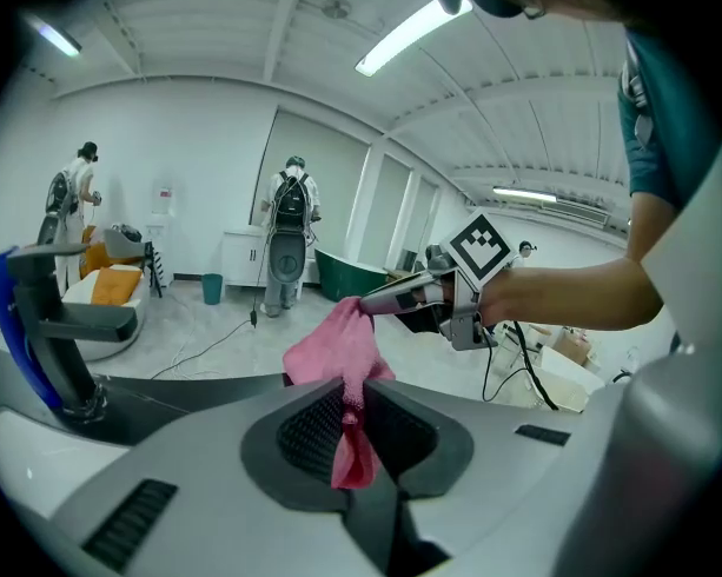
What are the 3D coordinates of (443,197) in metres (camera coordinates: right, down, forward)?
(1.984, -2.199, 3.798)

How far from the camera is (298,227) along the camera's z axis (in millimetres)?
1501

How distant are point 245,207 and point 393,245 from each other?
2.793m

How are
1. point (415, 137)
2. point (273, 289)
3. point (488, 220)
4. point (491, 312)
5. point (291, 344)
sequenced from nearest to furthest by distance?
point (488, 220) < point (491, 312) < point (291, 344) < point (273, 289) < point (415, 137)

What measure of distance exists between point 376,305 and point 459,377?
6.161 feet

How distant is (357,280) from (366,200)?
4.891 ft

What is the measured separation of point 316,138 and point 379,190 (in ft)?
4.686

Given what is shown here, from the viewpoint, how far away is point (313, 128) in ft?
7.073

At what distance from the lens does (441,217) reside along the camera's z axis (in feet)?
13.023

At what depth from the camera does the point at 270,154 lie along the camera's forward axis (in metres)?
2.029

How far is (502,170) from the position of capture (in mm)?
2405

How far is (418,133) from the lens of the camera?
2421mm

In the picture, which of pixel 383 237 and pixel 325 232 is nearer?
pixel 325 232

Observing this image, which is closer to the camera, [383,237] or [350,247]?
[350,247]

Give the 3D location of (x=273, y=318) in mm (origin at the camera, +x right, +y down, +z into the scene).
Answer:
(-935, 323, 1779)

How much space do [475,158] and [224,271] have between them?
14.437ft

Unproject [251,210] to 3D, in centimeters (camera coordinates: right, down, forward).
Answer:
(-154.7, -111.6, 216.5)

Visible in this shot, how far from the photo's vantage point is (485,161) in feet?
8.221

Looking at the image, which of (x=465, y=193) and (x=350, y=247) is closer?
(x=350, y=247)

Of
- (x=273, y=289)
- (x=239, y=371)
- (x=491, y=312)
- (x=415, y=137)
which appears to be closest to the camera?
(x=491, y=312)

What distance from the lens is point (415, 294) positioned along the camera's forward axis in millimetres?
219

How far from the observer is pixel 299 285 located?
2355mm

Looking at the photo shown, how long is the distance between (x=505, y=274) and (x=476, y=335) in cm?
9.0
